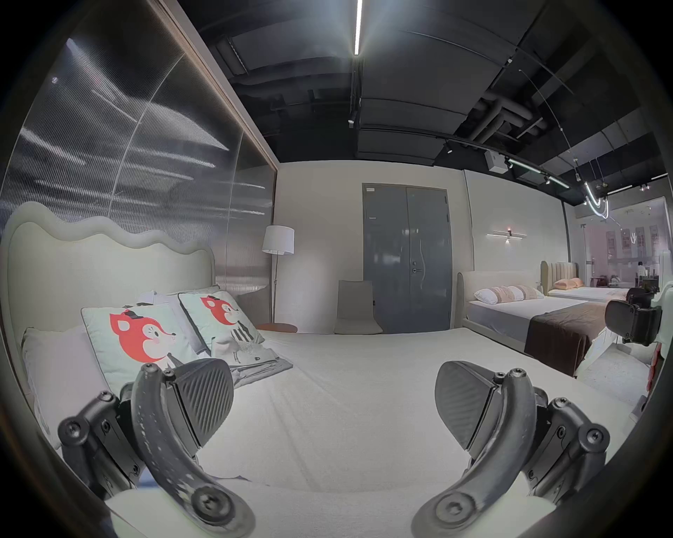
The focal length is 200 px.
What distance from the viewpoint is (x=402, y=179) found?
9.548 feet

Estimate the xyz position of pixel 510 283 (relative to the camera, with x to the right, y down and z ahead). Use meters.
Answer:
(2.924, 0.242, 2.529)

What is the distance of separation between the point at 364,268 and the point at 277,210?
1621 mm

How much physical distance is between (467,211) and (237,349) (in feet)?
12.000

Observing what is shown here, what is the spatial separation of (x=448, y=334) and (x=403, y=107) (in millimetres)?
2341

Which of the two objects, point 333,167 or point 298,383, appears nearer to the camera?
point 298,383

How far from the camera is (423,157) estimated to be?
2724mm

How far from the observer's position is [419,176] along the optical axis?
2.901 m

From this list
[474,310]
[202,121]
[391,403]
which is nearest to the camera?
[391,403]

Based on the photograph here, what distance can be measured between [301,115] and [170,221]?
3.143m

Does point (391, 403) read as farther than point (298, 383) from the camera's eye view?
No

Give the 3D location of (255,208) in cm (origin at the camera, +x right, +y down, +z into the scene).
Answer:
(-104.1, -77.6, 233.6)

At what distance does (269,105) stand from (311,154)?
1.212 metres

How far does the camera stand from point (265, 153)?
2426 mm

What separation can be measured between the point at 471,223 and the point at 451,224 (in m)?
0.412

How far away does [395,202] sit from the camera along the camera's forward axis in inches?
114.45

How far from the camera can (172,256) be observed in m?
0.944

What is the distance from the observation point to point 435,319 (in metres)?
2.854

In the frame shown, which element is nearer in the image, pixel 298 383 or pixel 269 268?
pixel 298 383

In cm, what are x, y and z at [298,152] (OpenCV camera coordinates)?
(-66.2, -198.0, 299.1)

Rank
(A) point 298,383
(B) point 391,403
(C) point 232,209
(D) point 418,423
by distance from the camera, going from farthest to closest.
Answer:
(C) point 232,209
(A) point 298,383
(B) point 391,403
(D) point 418,423

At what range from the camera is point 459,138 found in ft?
6.697

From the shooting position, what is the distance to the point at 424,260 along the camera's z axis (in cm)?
287.4
